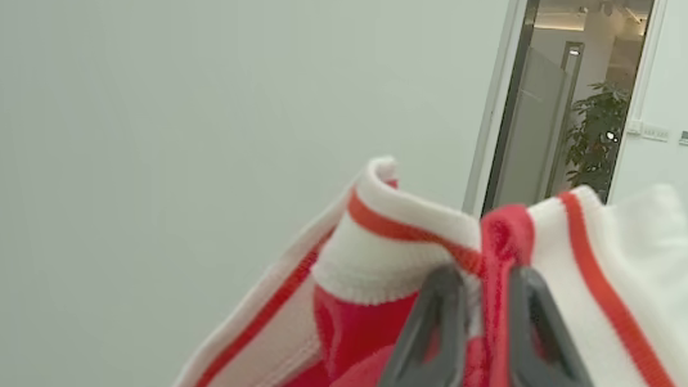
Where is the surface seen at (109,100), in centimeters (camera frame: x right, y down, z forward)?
(-19.4, -7.6, 58.5)

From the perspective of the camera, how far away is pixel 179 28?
0.617 meters

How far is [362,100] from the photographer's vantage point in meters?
0.788

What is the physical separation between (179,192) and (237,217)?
0.071 metres

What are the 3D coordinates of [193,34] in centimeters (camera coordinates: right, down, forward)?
(-13.4, -14.5, 62.8)

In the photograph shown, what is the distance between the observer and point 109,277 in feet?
1.982

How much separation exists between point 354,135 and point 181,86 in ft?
0.750

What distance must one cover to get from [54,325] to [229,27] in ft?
1.030

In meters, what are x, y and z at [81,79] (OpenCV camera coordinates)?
(-0.209, -0.091, 0.567)

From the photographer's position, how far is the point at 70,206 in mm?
573

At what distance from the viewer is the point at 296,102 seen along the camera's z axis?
2.361 ft

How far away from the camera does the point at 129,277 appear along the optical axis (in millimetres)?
618

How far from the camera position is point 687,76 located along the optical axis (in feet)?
11.047

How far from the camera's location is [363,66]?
782 mm

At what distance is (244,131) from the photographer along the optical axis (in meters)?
0.679

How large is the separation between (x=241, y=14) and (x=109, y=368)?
359mm

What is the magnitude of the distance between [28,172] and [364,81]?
1.247 ft
